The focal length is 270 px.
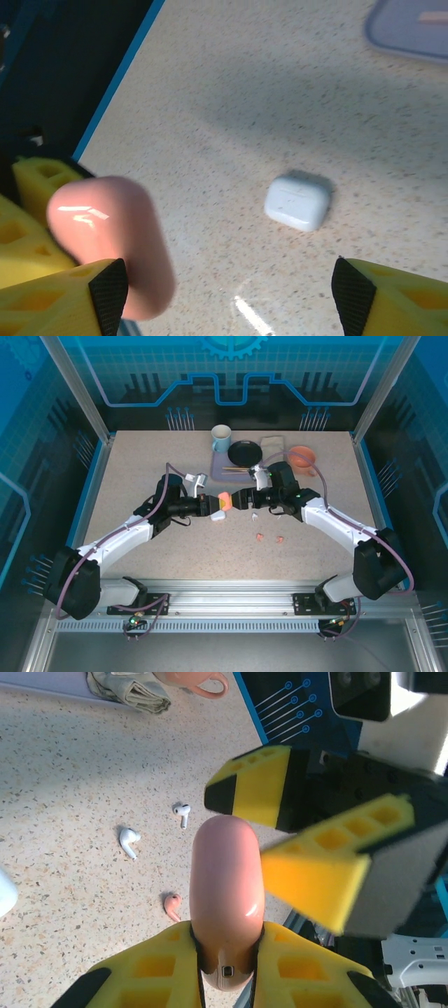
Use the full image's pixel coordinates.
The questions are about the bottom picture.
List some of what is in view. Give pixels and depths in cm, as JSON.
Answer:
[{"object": "white earbuds", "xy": [129, 840], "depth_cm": 28.1}]

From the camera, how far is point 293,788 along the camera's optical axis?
18.5 cm

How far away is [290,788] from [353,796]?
41 millimetres

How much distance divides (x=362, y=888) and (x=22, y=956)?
9.04 inches

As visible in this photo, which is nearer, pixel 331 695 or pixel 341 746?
pixel 331 695

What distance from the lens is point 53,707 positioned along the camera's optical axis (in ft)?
0.875

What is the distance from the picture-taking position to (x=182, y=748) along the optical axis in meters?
0.410

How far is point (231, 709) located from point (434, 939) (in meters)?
0.538

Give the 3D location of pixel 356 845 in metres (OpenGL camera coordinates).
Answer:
(0.046, -0.002, -0.095)

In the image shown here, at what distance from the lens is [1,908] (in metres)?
0.181

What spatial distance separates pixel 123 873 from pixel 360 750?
234 millimetres

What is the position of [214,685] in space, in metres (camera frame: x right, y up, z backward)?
(-0.019, 0.312, -0.545)

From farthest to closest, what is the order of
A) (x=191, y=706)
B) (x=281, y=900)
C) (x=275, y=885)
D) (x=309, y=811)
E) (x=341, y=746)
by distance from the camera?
(x=341, y=746)
(x=281, y=900)
(x=191, y=706)
(x=309, y=811)
(x=275, y=885)

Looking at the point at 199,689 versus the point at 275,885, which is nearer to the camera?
the point at 275,885

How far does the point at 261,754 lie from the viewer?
178 mm

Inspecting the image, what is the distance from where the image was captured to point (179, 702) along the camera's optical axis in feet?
1.430

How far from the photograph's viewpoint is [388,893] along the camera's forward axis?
102 mm

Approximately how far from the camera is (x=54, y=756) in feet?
0.837
